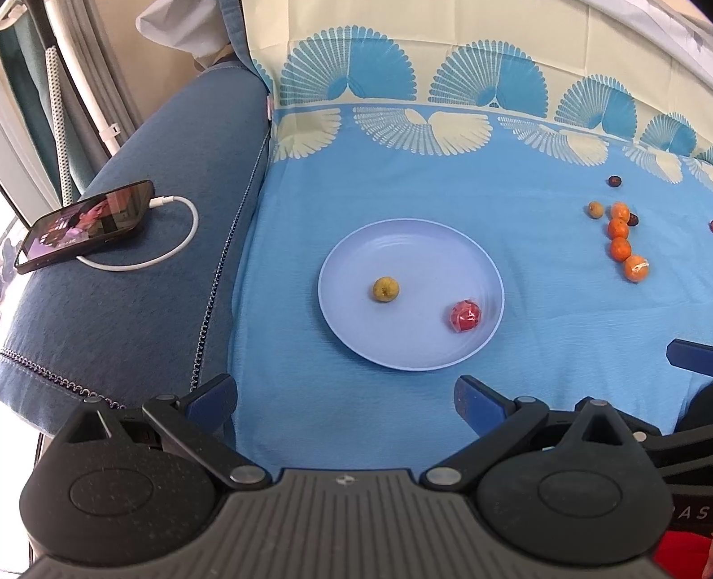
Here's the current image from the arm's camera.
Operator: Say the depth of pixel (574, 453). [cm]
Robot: 5.9 centimeters
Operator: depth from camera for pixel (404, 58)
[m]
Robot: 0.528 meters
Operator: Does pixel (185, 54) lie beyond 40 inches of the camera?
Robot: no
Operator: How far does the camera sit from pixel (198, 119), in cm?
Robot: 39.0 centimeters
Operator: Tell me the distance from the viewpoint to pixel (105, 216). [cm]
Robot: 23.0 centimeters
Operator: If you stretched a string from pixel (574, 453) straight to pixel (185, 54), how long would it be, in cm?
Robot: 102.2 centimeters
